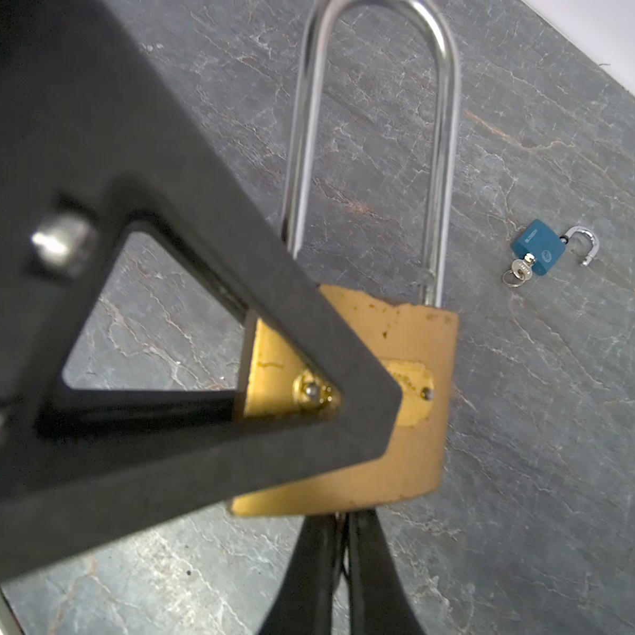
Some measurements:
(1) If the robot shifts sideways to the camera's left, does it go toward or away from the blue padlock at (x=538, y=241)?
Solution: Away from
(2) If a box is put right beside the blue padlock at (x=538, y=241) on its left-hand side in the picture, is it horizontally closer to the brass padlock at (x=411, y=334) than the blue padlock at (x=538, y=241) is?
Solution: Yes
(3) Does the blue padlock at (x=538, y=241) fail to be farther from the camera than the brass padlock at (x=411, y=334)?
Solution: No
